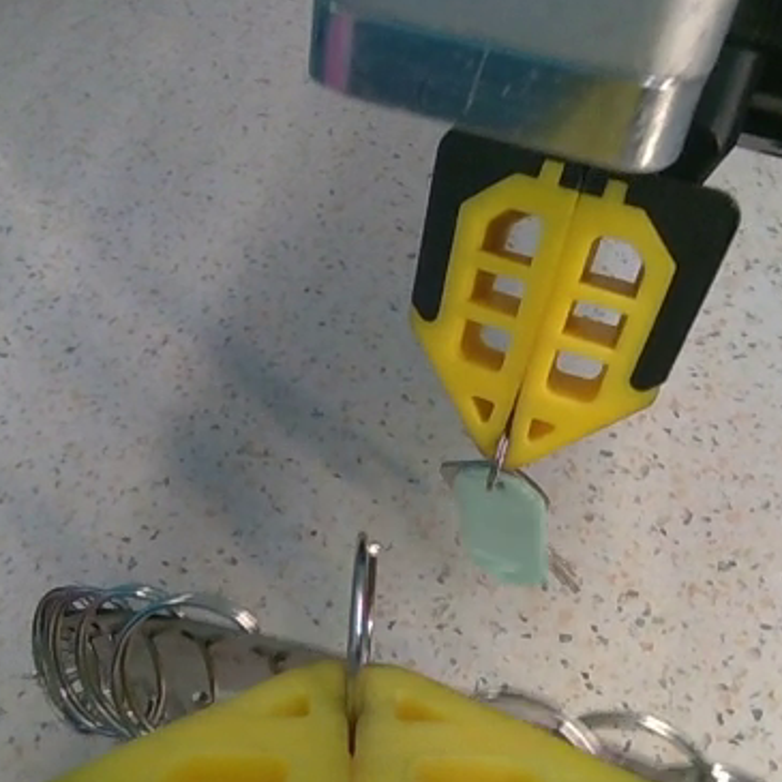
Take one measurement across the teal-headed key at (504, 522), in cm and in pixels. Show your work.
Real span ≈ 2.1 cm
Edge pixels: (459, 522), (547, 522)
Span in the image = 547 − 459 = 88 px
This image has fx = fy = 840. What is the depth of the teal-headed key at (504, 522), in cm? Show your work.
Distance = focal length × real span ÷ span in the image = 840 × 2.1 ÷ 88 = 20.0 cm
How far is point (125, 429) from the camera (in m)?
0.308
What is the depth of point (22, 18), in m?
0.547
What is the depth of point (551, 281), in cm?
15.0
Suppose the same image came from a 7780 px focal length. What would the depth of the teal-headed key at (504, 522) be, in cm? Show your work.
Distance = focal length × real span ÷ span in the image = 7780 × 2.1 ÷ 88 = 185.7 cm
